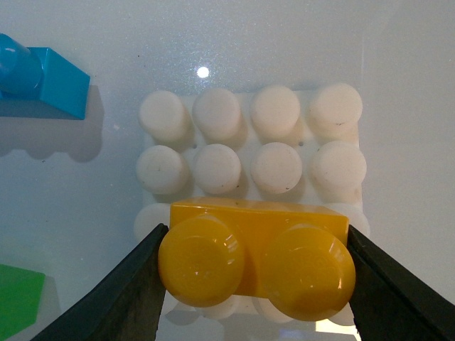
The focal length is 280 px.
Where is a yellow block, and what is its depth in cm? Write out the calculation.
Location: (281, 252)
Opposite edges: (161, 245), (353, 268)
Apparent size = √((353 - 161)² + (268 - 245)²) = 193 px
True size ≈ 5.5 cm
Depth = focal length × true size / apparent size = 280 × 5.5 / 193 = 8.0 cm
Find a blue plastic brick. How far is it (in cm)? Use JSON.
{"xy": [41, 85], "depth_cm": 15.2}
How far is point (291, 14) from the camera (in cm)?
18.5
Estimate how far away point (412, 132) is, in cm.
16.7
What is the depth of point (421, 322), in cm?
6.1
